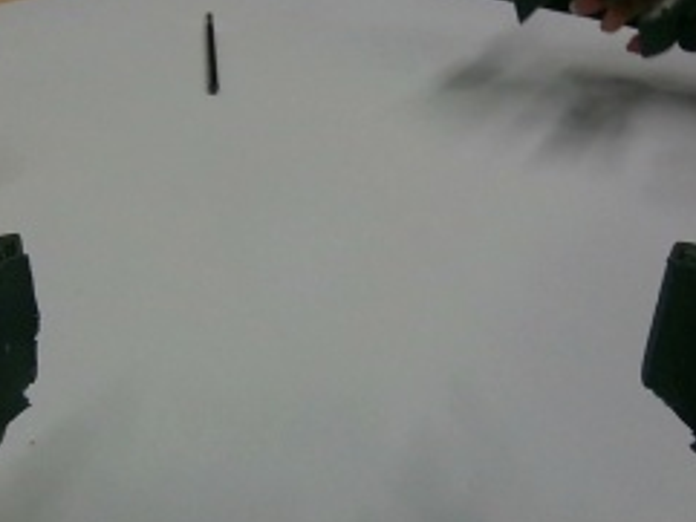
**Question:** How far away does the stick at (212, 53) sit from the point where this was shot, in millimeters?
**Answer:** ~398 millimeters

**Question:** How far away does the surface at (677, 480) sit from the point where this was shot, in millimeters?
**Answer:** ~190 millimeters

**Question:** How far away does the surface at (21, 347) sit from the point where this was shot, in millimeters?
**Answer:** ~82 millimeters

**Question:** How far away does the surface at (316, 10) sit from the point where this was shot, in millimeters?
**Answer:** ~518 millimeters

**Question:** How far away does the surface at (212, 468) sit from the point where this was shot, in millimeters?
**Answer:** ~167 millimeters

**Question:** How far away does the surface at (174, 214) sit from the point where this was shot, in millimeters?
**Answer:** ~257 millimeters

